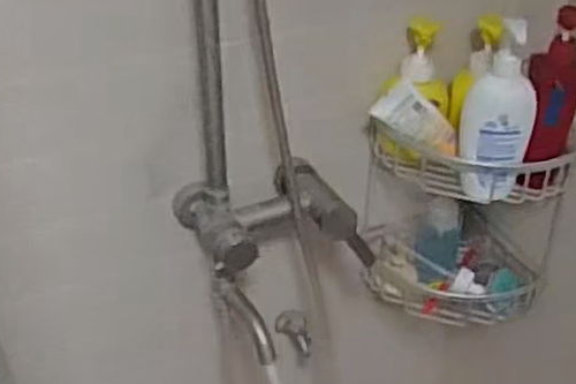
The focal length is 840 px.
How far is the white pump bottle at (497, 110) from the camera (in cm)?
111.0
